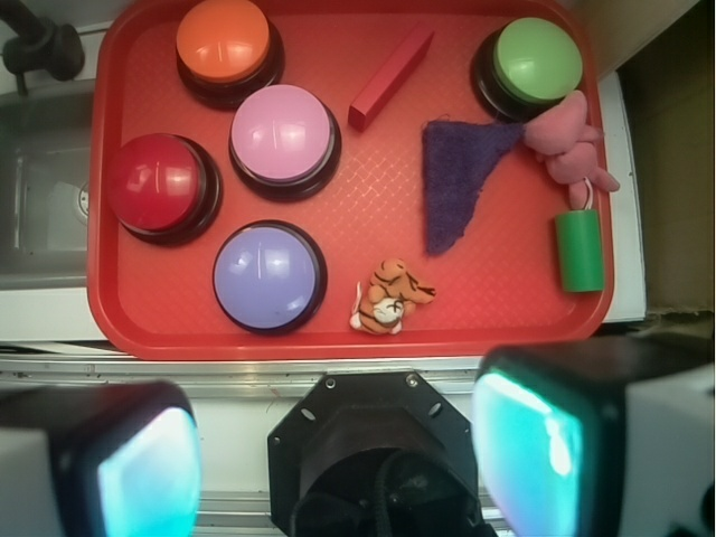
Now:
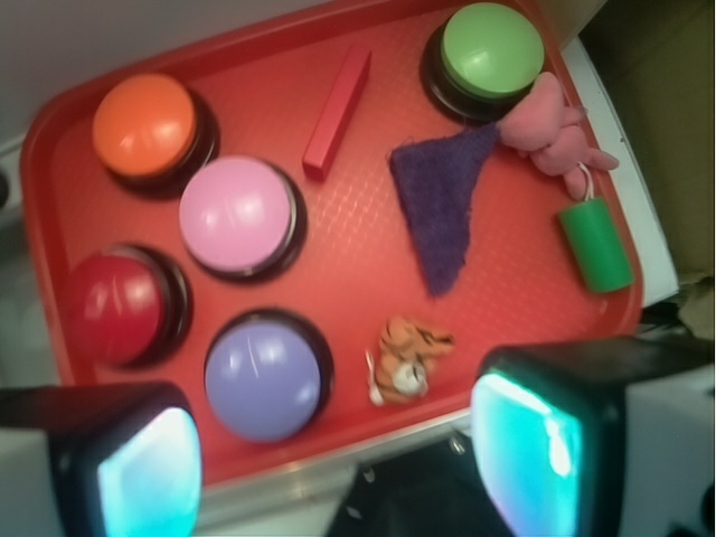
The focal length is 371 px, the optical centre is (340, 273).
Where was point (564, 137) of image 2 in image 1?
[578, 149]
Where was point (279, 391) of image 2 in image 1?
[276, 291]
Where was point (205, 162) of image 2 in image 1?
[266, 85]
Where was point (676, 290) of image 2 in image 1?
[642, 317]
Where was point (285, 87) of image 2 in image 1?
[352, 43]
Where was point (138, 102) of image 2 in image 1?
[224, 17]
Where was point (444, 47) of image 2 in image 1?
[497, 48]
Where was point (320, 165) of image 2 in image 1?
[364, 113]
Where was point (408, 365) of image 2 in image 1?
[391, 300]
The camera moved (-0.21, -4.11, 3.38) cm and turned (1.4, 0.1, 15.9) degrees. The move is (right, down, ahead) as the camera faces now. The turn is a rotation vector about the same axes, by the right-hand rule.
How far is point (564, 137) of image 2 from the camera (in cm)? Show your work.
In image 1: (578, 149)
Lens distortion: too large to triangulate
Depth ≈ 23.4 cm
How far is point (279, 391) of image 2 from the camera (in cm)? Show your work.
In image 1: (276, 291)
Lens distortion: small
With the camera's turn undone = (276, 291) rotated by (-1.4, -0.1, -15.9) degrees = (284, 317)
Disparity in y = 317 − 391 = -74 px
Pixels from centre = 317 − 273 = 44 px
Depth = (focal length × move down − pixels from centre × move ahead) ÷ disparity = (371 × (-4.11) − 44 × 3.38) ÷ (-74) = (-1524.81 − 148.72) ÷ (-74) = -1673.53 ÷ (-74) = 22.6 cm
